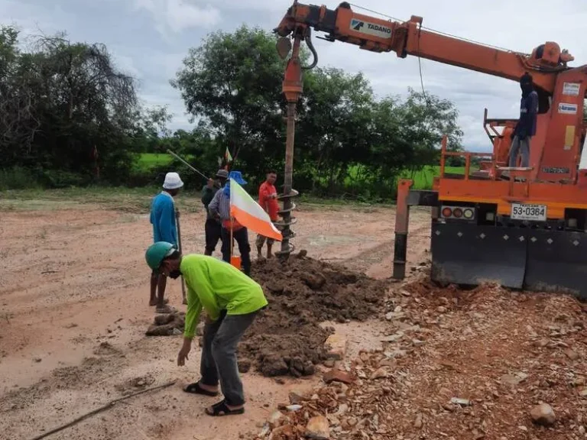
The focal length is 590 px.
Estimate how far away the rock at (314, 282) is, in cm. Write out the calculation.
Edge pixels: (300, 278), (326, 281)
Real size ≈ 33.3 cm
Apparent size = √((326 − 300)² + (281 − 278)²) = 26 px
Depth = focal length × real size / apparent size = 590 × 33.3 / 26 = 755.7 cm
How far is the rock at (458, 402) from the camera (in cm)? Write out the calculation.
Edge pixels: (450, 399), (470, 403)
Real size ≈ 16.0 cm
Apparent size = √((470 − 450)² + (403 − 399)²) = 20 px
Depth = focal length × real size / apparent size = 590 × 16.0 / 20 = 472.0 cm
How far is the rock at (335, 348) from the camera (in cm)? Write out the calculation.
Edge pixels: (335, 333), (335, 360)
Real size ≈ 26.0 cm
Apparent size = 360 − 333 = 27 px
Depth = focal length × real size / apparent size = 590 × 26.0 / 27 = 568.1 cm
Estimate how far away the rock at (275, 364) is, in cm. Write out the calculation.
Edge pixels: (259, 368), (288, 368)
Real size ≈ 25.3 cm
Apparent size = 288 − 259 = 29 px
Depth = focal length × real size / apparent size = 590 × 25.3 / 29 = 514.7 cm
